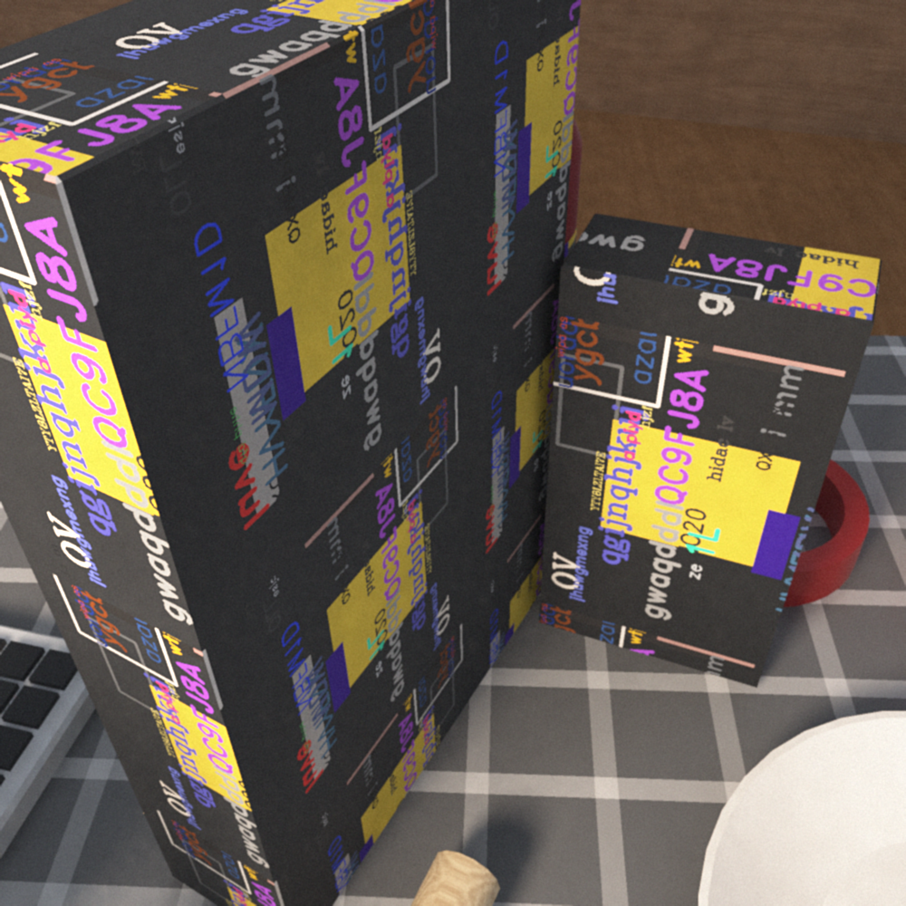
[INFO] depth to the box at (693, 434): 13.1 inches.
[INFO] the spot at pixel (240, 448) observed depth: 7.9 inches.
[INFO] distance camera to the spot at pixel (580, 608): 16.3 inches.
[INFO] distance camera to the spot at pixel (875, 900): 13.0 inches.
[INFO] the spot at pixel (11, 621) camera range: 17.3 inches.
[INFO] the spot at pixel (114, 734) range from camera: 11.1 inches.
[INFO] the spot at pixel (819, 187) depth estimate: 98.2 inches.
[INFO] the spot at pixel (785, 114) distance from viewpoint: 108.1 inches.
